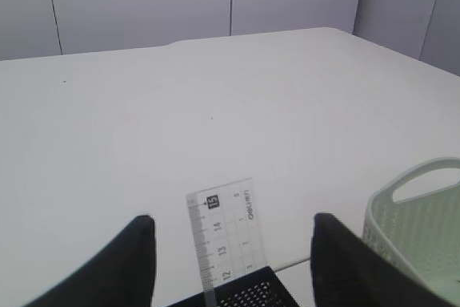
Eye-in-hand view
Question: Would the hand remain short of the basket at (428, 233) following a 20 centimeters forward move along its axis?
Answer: No.

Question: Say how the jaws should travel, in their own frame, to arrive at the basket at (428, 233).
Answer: Right by 14.3 centimeters, down by 9.5 centimeters and forward by 14.4 centimeters.

